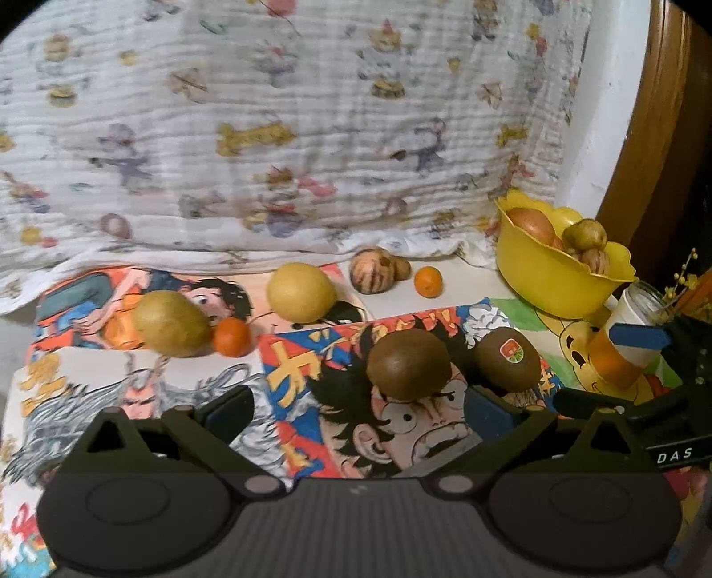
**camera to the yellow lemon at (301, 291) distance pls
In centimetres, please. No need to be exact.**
28

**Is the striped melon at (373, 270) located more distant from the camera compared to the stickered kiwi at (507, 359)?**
yes

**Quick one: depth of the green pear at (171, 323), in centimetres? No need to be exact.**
23

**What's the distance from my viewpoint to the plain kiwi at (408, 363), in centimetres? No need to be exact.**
24

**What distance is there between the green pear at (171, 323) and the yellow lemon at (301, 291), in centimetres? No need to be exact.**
11

